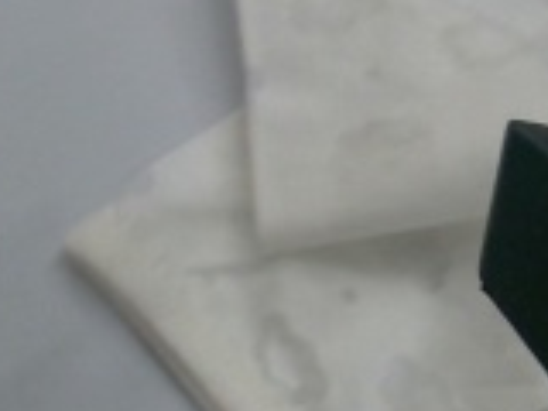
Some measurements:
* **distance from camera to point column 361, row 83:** 19.2 cm
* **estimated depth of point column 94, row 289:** 15.0 cm
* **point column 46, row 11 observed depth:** 17.8 cm
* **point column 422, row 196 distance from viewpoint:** 17.9 cm
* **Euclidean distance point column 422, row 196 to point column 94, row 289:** 8.0 cm
